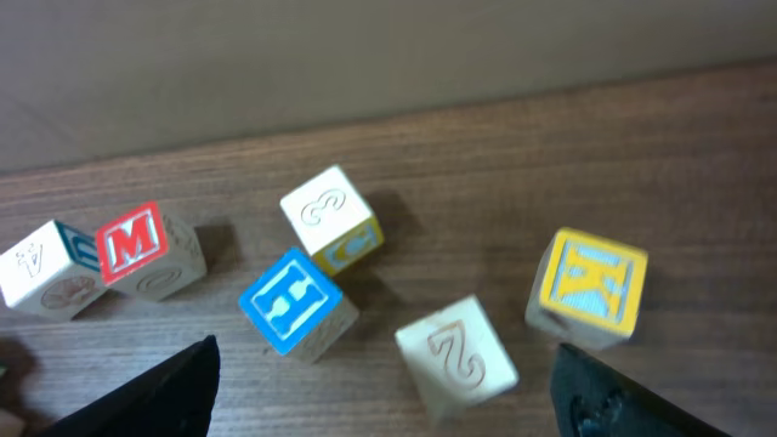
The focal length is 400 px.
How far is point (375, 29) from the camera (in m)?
0.176
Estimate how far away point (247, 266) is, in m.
0.191
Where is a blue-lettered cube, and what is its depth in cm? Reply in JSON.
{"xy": [300, 311], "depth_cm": 14.4}
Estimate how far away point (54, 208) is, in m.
0.226
